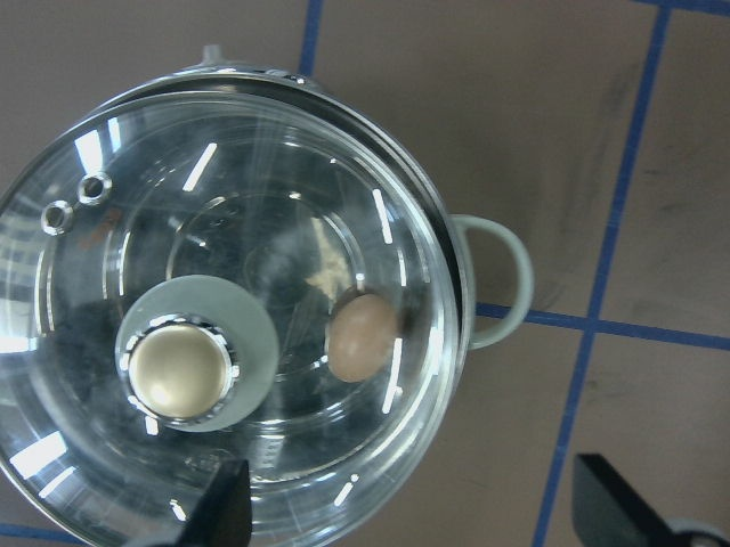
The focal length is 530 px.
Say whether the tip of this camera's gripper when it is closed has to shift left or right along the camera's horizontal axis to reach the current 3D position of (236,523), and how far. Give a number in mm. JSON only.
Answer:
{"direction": "left", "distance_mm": 44}

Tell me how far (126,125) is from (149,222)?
6.1 centimetres

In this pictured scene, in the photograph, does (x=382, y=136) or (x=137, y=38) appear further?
(x=137, y=38)

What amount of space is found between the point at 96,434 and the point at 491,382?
270 mm

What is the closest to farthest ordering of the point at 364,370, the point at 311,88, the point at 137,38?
the point at 311,88 → the point at 364,370 → the point at 137,38

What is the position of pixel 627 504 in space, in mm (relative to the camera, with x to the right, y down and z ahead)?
(57, 52, 117)

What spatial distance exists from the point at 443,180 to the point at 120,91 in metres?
0.238

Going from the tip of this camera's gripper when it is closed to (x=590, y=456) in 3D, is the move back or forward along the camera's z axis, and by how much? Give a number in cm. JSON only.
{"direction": "back", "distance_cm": 2.0}

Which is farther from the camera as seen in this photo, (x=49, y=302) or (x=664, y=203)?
(x=664, y=203)

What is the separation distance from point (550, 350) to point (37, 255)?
341 millimetres

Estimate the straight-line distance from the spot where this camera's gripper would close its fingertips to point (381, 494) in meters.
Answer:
0.129

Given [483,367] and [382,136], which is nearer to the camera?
[382,136]

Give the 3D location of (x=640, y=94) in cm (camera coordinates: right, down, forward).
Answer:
(19.0, -12.5, 37.2)

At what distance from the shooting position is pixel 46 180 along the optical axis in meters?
0.247

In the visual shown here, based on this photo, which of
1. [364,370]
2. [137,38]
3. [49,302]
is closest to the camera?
[49,302]

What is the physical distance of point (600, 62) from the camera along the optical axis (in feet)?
1.210

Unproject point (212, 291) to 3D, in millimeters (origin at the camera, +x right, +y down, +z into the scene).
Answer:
(-65, 9, 217)

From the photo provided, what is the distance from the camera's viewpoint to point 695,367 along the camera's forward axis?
0.404 metres

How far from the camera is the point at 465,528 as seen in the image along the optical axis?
0.426 metres

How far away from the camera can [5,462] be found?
247 mm

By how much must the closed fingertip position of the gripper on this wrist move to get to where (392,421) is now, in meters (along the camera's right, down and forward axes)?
(0.001, 0.025, 0.135)

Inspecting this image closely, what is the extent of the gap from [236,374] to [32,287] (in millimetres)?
136

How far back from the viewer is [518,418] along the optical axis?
0.411 metres

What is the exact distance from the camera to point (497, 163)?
38.0 cm

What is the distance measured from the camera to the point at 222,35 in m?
0.366

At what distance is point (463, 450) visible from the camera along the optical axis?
415 mm

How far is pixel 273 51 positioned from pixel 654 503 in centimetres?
45.5
